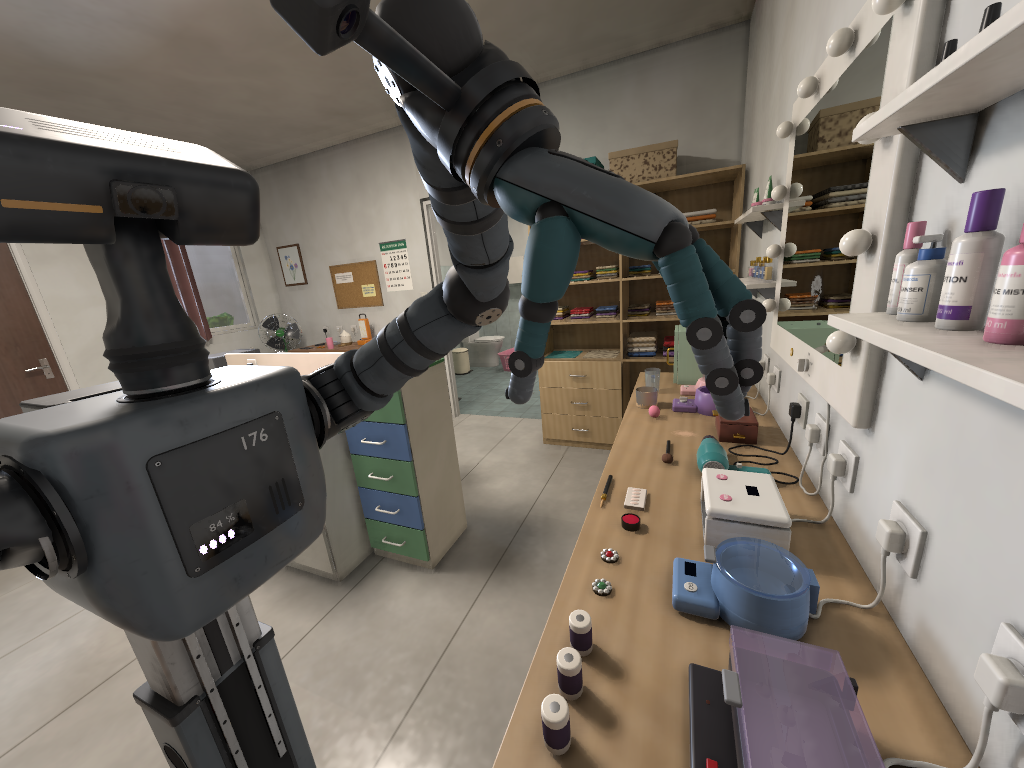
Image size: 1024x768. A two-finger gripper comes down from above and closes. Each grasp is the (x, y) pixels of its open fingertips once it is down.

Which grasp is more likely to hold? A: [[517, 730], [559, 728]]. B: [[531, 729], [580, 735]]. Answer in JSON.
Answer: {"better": "B", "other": "finger_hits_object"}

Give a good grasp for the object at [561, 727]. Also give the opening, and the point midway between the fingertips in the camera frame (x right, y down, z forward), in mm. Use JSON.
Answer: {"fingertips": [[534, 724], [576, 723]], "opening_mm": 56, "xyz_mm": [57, 444, 499]}

